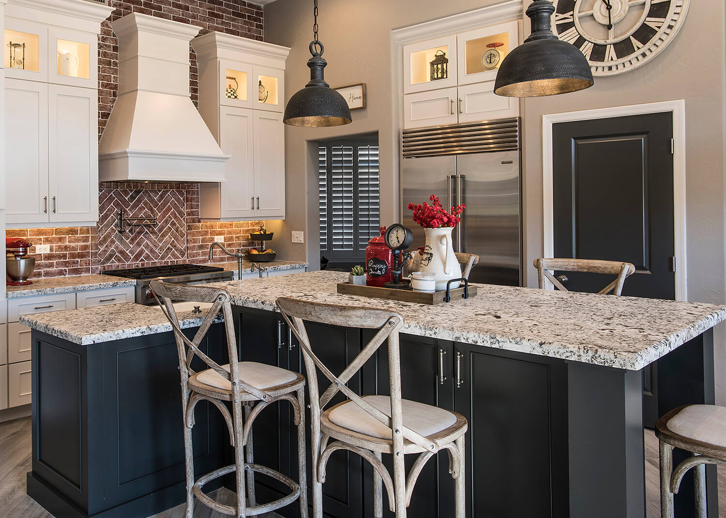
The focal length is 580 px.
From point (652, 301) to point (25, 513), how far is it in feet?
9.67

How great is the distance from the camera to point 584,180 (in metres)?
4.00

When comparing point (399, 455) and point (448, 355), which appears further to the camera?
point (448, 355)

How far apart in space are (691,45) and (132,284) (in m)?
4.21

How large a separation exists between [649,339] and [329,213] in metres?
4.74

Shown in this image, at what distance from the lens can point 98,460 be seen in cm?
252

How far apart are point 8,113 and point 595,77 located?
4032mm

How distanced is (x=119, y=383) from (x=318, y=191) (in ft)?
12.0

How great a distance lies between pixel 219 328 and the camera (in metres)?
2.97

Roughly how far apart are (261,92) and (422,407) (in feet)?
15.1

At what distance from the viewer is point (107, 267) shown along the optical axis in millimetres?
5051

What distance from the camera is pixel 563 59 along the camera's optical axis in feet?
7.35

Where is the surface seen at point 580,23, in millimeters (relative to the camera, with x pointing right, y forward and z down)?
(1456, 3916, -1581)

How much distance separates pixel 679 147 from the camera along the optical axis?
3582 millimetres

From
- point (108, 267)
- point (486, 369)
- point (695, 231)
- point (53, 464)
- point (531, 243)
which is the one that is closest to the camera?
point (486, 369)

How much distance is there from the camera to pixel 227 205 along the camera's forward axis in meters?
5.46

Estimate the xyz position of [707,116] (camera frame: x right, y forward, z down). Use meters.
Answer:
(2.06, 3.49, -0.85)

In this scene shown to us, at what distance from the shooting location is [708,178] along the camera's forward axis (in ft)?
11.5

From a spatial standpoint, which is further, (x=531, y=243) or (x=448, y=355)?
(x=531, y=243)

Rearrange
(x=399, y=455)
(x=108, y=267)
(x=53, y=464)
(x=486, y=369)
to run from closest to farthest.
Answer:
(x=399, y=455) → (x=486, y=369) → (x=53, y=464) → (x=108, y=267)

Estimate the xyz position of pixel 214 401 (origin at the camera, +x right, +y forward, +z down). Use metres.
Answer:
(-0.58, 2.29, 0.56)

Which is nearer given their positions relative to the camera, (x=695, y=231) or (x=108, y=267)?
(x=695, y=231)

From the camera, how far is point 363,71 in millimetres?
5246
